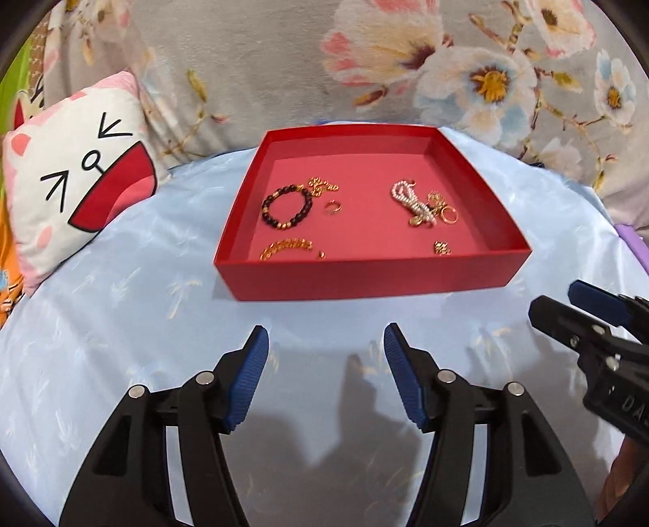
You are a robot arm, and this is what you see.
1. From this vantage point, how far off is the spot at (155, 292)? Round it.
around 20 centimeters
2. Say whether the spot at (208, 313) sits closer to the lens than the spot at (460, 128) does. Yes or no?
yes
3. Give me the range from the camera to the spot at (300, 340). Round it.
around 16 centimeters
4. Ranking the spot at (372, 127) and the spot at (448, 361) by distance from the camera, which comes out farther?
the spot at (372, 127)
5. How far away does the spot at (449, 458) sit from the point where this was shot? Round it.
around 4 centimeters
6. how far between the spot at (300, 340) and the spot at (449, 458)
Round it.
around 13 centimeters
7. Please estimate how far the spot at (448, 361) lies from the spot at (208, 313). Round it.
around 18 centimeters
